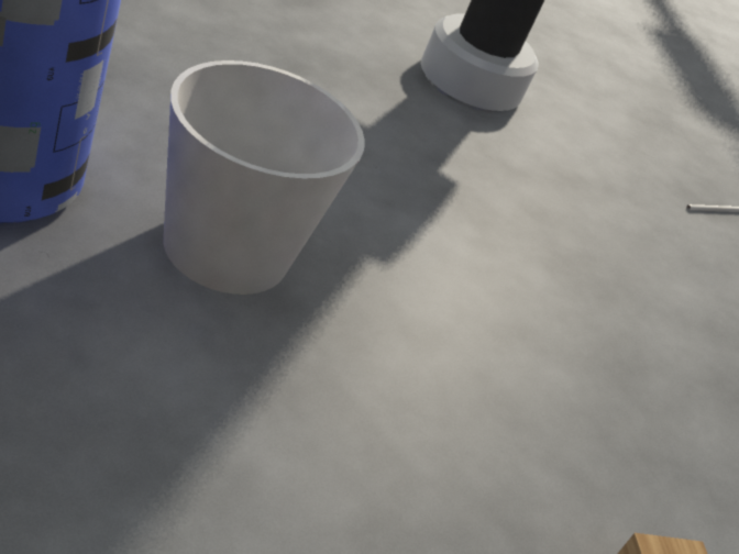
### Work out how far the cup at pixel x=239, y=201 is from the camera's viewpoint. Answer in cm. A rough figure will do.
44 cm

### Tell me the distance from the camera to the spot at pixel x=719, y=534. Answer in cm. A rough figure will do.
47 cm

### How far from the camera would you say the spot at pixel x=11, y=30 is, in cm? A rough figure will do.
40 cm

### 100 cm: is the spot at pixel x=61, y=166 farther than that from the camera? True or false?
false

### Depth estimate for the spot at pixel x=301, y=90, please. Answer in cm. A rough figure will do.
49 cm

### Estimate the distance between the camera and the spot at pixel x=665, y=543. Answer in cm. A rough figure will do.
40 cm

